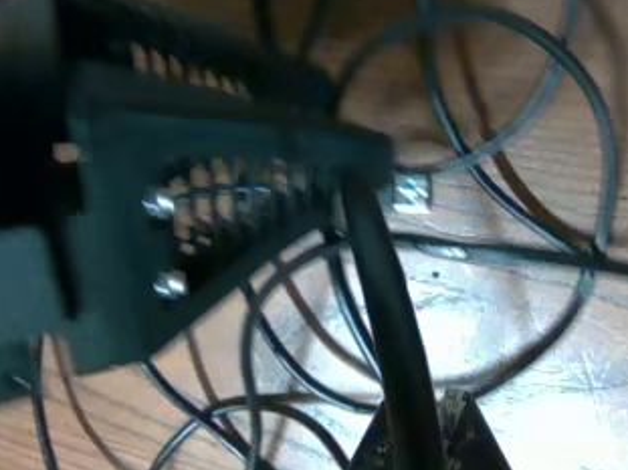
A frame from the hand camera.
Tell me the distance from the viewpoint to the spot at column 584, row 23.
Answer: 8.4 inches
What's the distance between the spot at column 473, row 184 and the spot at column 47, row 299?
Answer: 5.9 inches
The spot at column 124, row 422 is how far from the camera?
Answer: 12.6 inches
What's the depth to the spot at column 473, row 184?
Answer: 9.3 inches
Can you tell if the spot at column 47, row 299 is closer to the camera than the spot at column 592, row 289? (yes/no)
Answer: Yes
